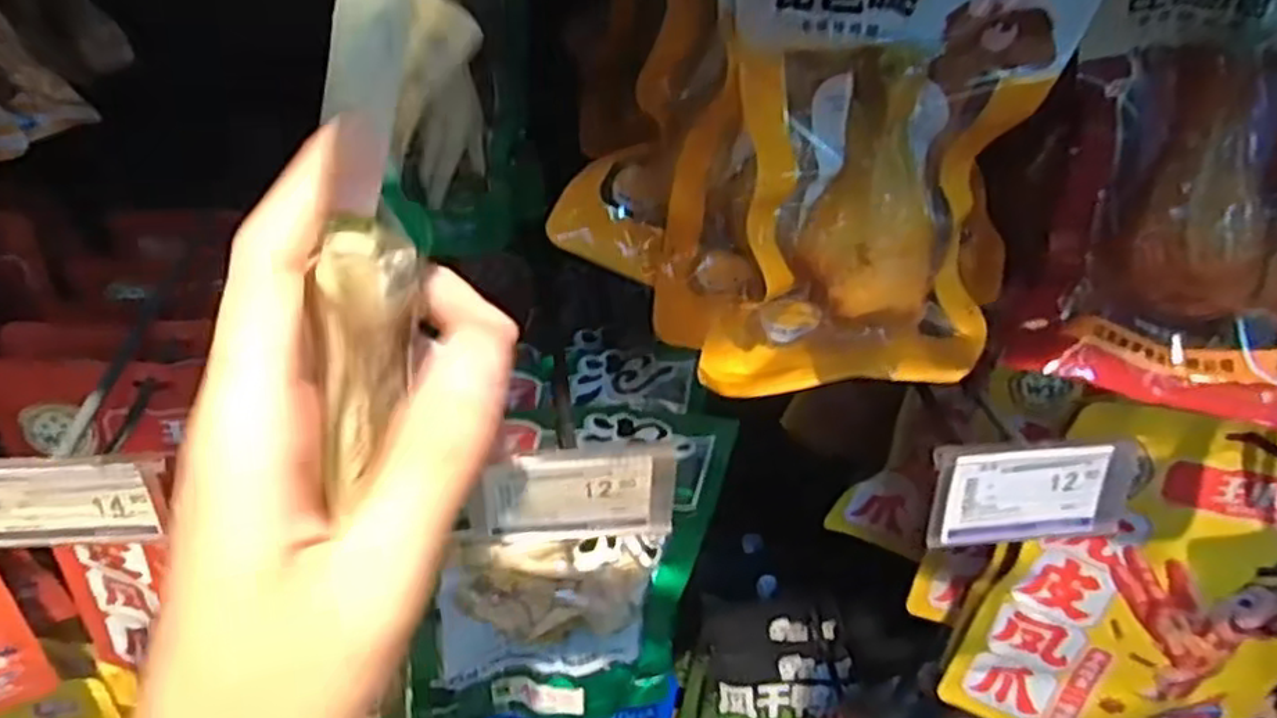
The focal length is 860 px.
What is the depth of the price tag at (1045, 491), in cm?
35.0
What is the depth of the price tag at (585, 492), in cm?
33.9
